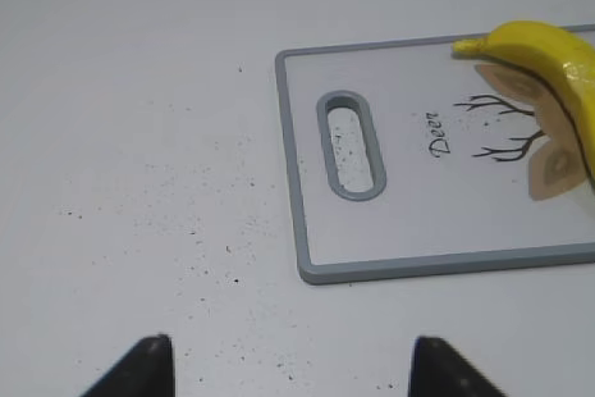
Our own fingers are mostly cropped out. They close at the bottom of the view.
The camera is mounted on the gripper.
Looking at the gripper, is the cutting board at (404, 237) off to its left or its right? Right.
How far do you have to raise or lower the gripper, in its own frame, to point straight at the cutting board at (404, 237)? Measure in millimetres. 80 mm down.
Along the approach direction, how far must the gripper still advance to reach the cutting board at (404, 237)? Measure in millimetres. 270 mm.
